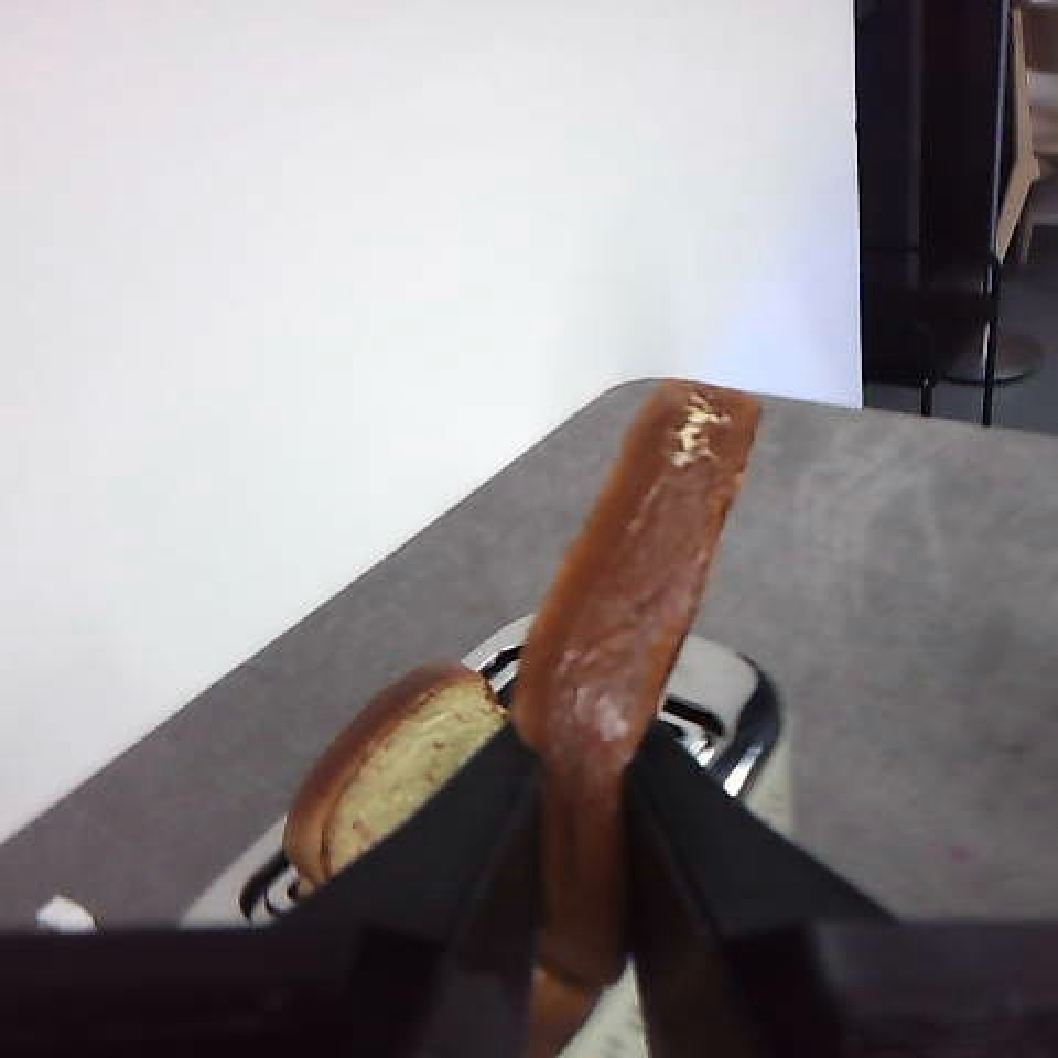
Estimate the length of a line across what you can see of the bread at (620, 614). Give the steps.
Real span ≈ 7.1 cm
Edges: (537, 951), (678, 382)
Apparent span = √((678 - 537)² + (951 - 382)²) = 586 px
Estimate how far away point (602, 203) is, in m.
1.045
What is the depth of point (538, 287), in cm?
99.5
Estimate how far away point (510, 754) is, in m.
0.111
